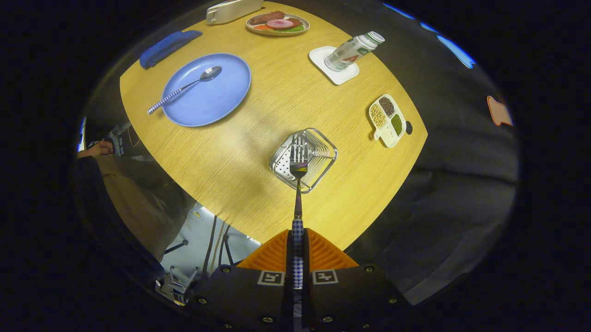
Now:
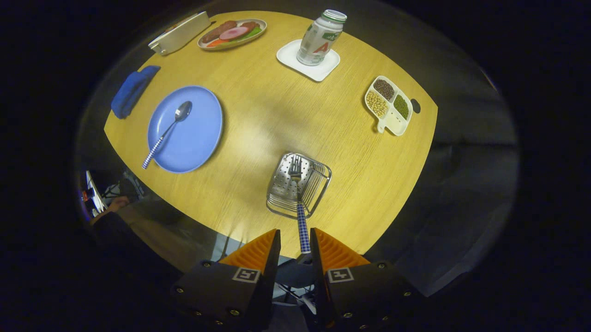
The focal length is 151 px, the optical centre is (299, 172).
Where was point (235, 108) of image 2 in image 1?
[260, 84]
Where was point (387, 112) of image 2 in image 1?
[384, 125]
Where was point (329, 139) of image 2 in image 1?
[332, 133]
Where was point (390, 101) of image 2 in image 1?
[389, 117]
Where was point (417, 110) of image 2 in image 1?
[409, 132]
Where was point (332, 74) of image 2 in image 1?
[348, 82]
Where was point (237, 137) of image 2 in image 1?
[253, 109]
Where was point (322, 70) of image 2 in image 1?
[342, 76]
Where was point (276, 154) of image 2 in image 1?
[284, 133]
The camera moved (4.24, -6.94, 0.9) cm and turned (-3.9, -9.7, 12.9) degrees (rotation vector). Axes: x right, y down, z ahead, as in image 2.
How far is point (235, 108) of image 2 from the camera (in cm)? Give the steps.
Same point in image 1: (260, 84)
Lens distortion: too large to triangulate
Estimated depth ≈ 26.5 cm
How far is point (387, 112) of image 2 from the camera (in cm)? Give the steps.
Same point in image 1: (384, 125)
Lens distortion: too large to triangulate
Estimated depth ≈ 30.8 cm
